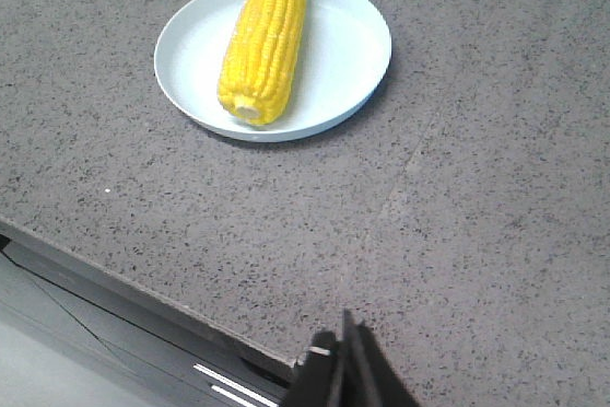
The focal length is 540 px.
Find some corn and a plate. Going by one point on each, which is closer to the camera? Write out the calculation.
Corn: at (255, 83), depth ≈ 36.6 cm
Plate: at (347, 44), depth ≈ 44.5 cm
Comparison: 36.6 < 44.5
Answer: corn
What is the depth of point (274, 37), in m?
0.39
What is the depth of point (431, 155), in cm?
38.4
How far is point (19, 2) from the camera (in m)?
0.49
